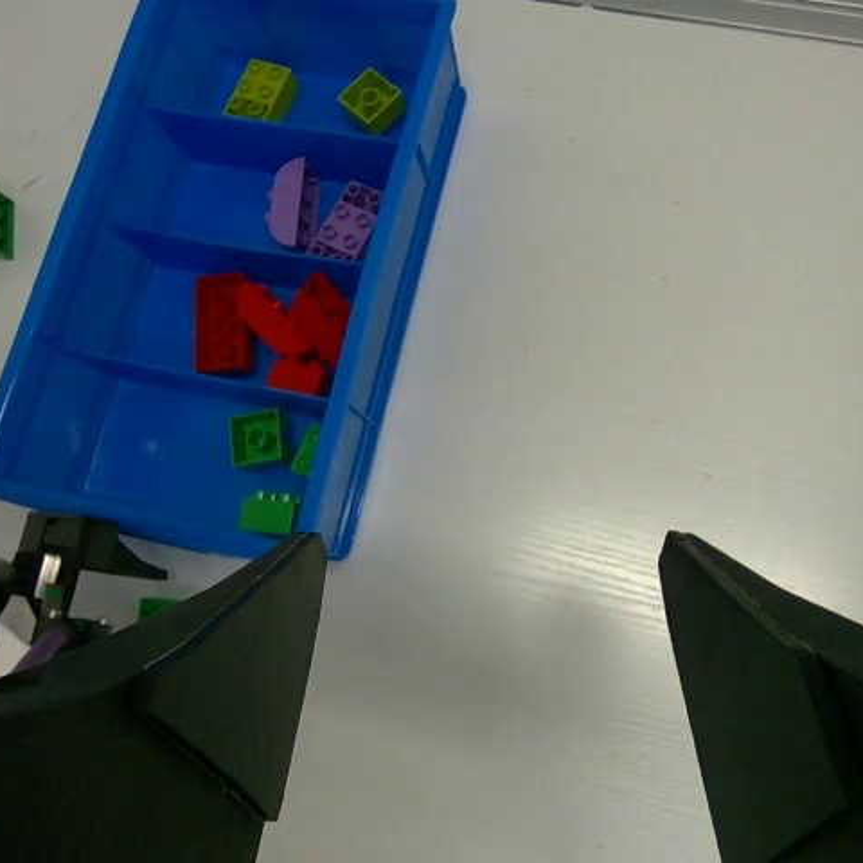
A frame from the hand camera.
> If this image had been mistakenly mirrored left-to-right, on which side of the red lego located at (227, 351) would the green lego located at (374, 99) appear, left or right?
left
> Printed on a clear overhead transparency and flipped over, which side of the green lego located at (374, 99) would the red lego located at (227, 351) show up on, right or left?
right
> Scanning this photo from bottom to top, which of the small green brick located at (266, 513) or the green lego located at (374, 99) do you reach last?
the green lego
